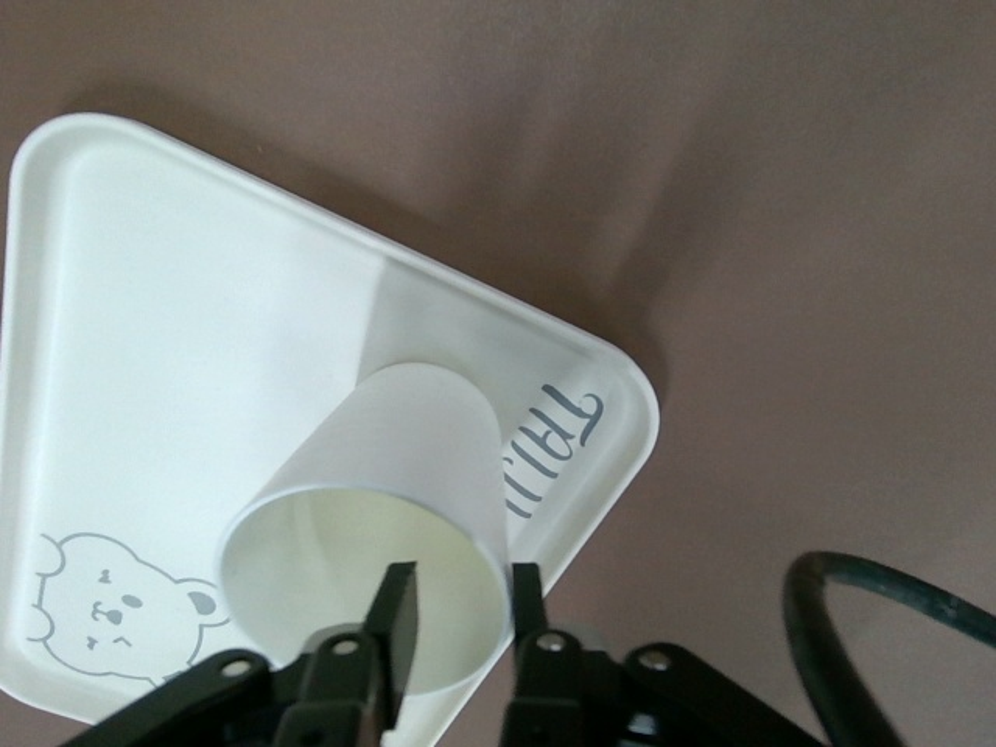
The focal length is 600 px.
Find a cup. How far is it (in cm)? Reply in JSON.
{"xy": [396, 478], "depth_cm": 13.8}
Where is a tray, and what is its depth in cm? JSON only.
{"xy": [195, 312], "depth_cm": 21.1}
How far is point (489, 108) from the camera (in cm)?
18.0
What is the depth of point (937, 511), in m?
0.24
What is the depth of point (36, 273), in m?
0.20
